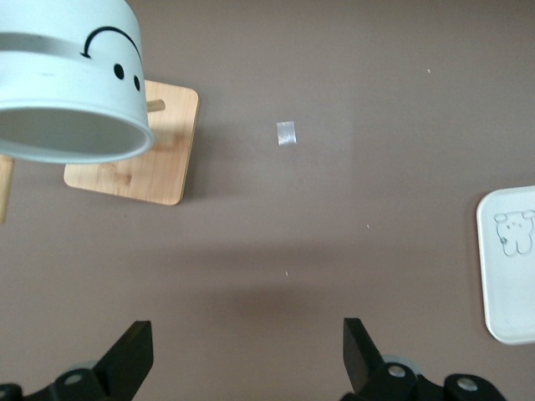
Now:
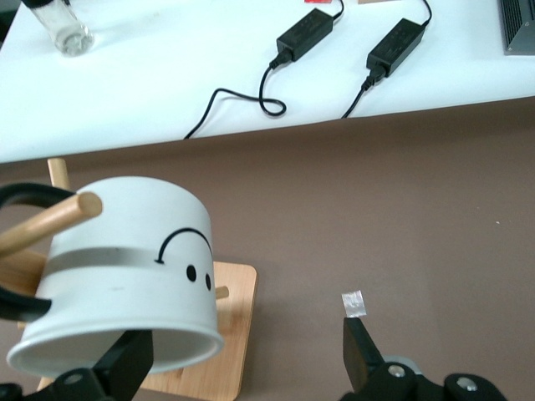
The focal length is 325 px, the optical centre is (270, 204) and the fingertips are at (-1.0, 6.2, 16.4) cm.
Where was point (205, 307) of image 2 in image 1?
[134, 103]
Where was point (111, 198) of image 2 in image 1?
out of view
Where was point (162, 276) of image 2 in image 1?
[90, 70]
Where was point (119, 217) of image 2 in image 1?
[37, 5]
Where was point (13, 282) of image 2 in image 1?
out of view
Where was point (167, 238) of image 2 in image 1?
[91, 34]
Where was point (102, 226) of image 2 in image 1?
[20, 12]
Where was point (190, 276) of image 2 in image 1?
[118, 74]
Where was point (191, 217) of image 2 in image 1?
[115, 16]
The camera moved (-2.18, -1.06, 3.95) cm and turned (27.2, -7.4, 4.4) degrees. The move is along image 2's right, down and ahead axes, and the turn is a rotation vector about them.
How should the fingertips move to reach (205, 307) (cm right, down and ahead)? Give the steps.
Same point in image 1: (134, 103)
Lens distortion: small
With the camera's turn undone = (134, 103) rotated by (-27.2, 7.4, -4.4) degrees = (183, 270)
Parallax in y = 270 - 307 = -37 px
Pixels from centre = 270 - 204 = 66 px
Depth = (focal length · move down - pixels from centre · move ahead) / parallax = (325 · (-1.06) - 66 · 3.95) / (-37) = (-344.5 - 260.7) / (-37) = -605.2 / (-37) = 16.4 cm
Right of the camera = (x - centre x) · depth / focal length = (205 - 270) · 16.4 / 325 = -3.3 cm
Down from the camera = (y - centre y) · depth / focal length = (307 - 204) · 16.4 / 325 = 5.2 cm
Offset = (right, down, depth) - fingertips = (-3.3, 5.2, 16.4) - (-1.0, 6.2, 16.4) = (-2.3, -1.0, 0.0) cm
Between the fingers? maybe
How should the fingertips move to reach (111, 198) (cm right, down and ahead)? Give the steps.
Same point in image 1: out of view, so can't triangulate
Estimated depth ≈ 16.2 cm
Right of the camera = (x - centre x) · depth / focal length = (111 - 270) · 16.2 / 325 = -7.9 cm
Down from the camera = (y - centre y) · depth / focal length = (198 - 204) · 16.2 / 325 = -0.3 cm
Offset = (right, down, depth) - fingertips = (-7.9, -0.3, 16.2) - (-1.0, 6.2, 16.4) = (-6.9, -6.5, -0.2) cm
Between the fingers? no
